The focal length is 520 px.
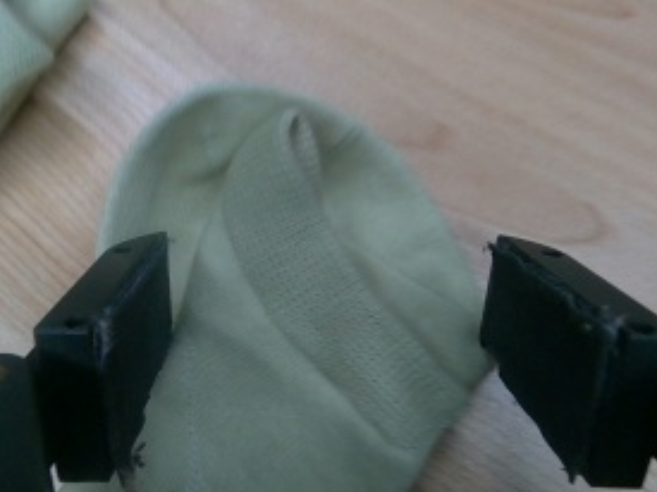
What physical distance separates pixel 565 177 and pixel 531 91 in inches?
0.96

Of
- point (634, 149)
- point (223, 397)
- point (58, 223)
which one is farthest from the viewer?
point (634, 149)

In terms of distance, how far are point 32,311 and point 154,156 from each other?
47 mm

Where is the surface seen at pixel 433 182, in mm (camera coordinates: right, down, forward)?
(24, -15, 126)

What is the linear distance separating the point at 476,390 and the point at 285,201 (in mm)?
48

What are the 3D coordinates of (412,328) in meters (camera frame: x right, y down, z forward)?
(0.015, 0.015, 0.094)

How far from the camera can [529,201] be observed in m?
0.13

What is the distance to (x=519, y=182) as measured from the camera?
0.421 ft

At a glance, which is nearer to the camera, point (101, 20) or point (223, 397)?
point (223, 397)

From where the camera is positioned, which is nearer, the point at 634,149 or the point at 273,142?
the point at 273,142

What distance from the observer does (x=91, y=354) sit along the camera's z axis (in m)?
0.06

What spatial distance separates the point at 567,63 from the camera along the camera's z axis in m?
0.14

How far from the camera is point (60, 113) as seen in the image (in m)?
0.12

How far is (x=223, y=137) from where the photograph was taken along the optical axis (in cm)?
9.4

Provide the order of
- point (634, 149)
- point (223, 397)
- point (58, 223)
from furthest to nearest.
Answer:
point (634, 149)
point (58, 223)
point (223, 397)

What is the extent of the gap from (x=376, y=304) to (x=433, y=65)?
7.4 centimetres

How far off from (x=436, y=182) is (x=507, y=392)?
5.0 centimetres

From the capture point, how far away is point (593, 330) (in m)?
0.07

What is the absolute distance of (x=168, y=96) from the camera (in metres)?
0.12

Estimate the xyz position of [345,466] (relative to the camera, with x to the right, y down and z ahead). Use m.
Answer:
(0.003, 0.037, 0.087)

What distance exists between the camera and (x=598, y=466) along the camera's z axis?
0.07m
